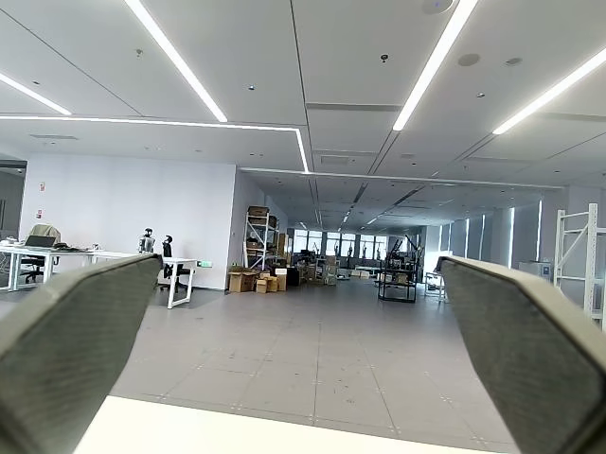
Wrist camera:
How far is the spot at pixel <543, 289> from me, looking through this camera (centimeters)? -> 6.0 centimeters
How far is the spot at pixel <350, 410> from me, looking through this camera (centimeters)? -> 169.4 centimeters
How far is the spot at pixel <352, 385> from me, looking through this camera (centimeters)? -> 196.1 centimeters
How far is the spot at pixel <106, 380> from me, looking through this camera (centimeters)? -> 7.0 centimeters
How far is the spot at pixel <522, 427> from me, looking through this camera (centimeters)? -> 6.0 centimeters
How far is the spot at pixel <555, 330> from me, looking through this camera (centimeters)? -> 5.3 centimeters
